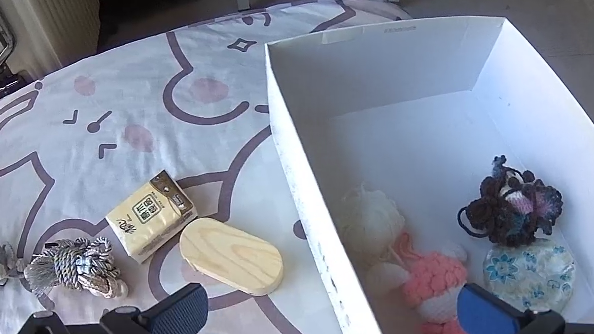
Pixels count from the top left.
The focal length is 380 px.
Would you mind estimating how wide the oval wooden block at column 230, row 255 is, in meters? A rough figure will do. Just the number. 0.05
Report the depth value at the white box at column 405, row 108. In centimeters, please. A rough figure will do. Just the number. 41
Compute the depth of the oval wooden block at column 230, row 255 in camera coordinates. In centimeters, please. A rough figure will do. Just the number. 30
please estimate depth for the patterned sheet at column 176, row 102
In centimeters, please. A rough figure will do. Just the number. 40
